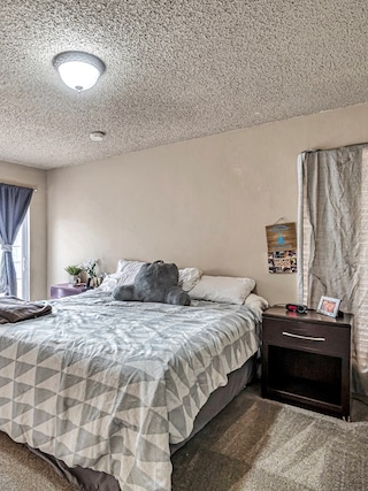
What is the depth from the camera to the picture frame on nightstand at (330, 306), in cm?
252.0
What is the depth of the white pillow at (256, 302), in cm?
293.6
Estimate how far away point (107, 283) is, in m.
3.78
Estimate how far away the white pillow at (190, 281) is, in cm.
338.1
